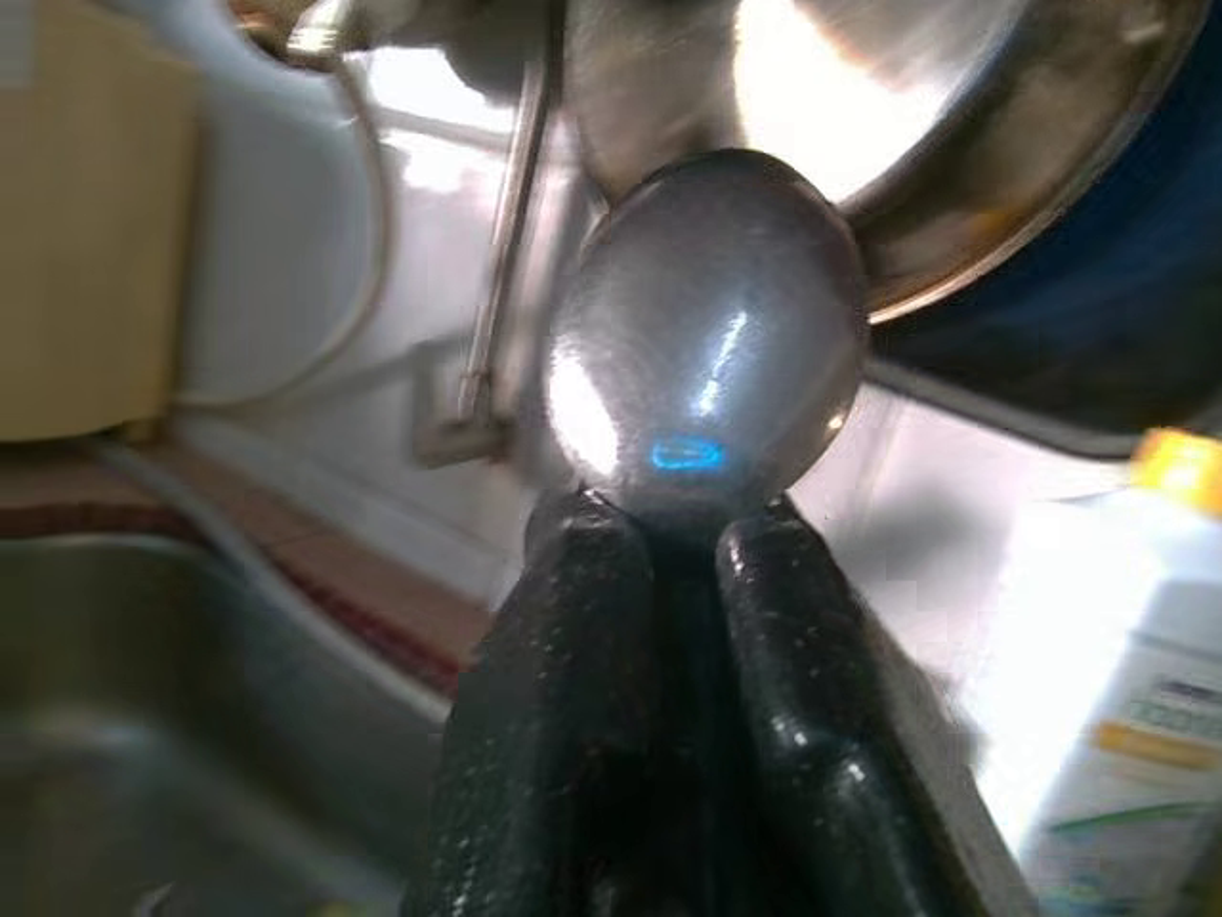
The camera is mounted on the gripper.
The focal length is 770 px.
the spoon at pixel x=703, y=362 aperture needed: 3.6 centimetres
